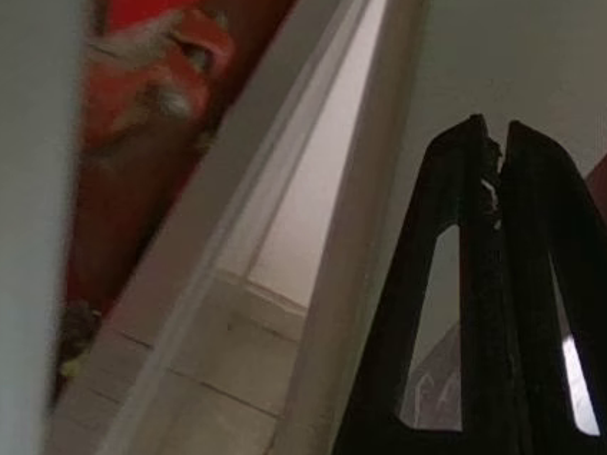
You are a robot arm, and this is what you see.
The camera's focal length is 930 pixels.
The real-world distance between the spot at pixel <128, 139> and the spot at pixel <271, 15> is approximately 110 millimeters.
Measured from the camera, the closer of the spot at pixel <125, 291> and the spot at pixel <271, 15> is the spot at pixel <125, 291>.
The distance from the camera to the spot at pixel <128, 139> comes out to 418 millimeters.
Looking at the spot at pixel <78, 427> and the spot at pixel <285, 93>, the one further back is the spot at pixel <285, 93>.
